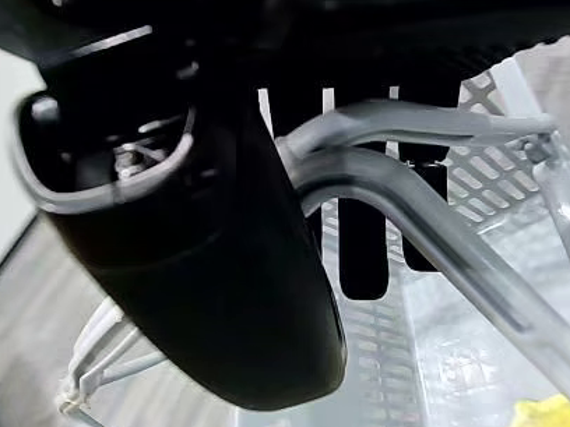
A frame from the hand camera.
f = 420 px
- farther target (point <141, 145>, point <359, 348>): point <359, 348>
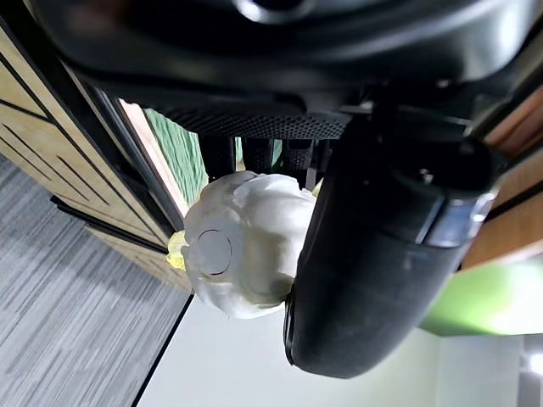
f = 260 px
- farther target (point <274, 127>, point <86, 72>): point <274, 127>
